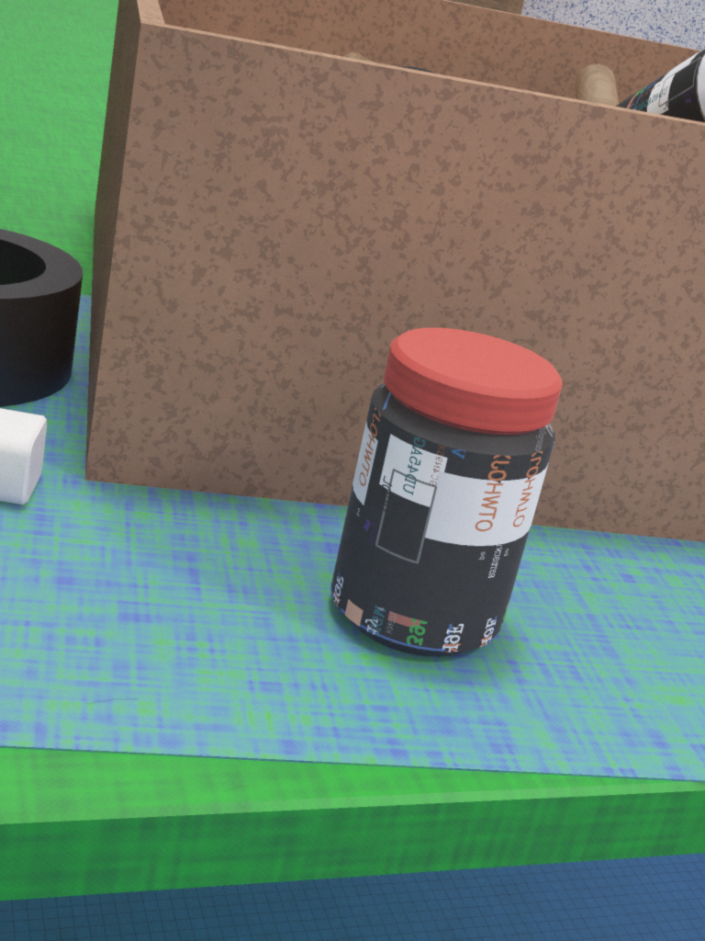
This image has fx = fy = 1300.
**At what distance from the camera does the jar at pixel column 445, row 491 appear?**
0.400 meters

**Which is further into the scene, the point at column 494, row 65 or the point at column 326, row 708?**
The point at column 494, row 65

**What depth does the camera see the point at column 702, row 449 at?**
0.540 meters

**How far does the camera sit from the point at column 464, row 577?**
0.413 meters

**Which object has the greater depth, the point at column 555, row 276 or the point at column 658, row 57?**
The point at column 658, row 57

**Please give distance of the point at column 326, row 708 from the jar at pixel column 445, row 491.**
0.075 meters

